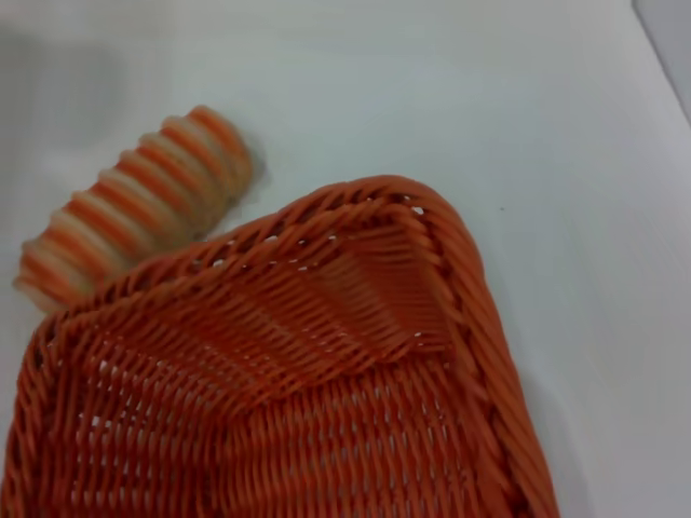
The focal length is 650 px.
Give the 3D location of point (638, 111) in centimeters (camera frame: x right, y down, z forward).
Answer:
(18.3, -9.5, 42.3)

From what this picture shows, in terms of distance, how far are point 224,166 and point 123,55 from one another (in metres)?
0.15

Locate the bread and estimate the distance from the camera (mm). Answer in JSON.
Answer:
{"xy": [130, 200], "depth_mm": 346}

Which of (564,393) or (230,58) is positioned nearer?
(564,393)

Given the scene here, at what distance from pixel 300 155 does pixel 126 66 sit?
0.15 m

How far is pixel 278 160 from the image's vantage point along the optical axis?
1.334 ft

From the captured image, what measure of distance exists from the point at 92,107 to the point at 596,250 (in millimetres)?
335

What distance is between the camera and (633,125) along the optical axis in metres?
0.42

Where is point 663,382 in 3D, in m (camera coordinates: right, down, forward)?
(0.160, 0.063, 0.340)

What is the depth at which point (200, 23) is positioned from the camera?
1.522ft

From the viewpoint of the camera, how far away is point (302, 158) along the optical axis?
1.331ft

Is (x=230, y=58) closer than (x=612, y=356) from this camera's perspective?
No

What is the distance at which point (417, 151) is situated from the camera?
15.87 inches

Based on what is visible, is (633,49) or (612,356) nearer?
(612,356)

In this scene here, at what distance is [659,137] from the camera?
16.30 inches

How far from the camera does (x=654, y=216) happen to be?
38.7cm

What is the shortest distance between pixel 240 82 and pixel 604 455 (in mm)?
312

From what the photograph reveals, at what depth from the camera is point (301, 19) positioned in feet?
1.50
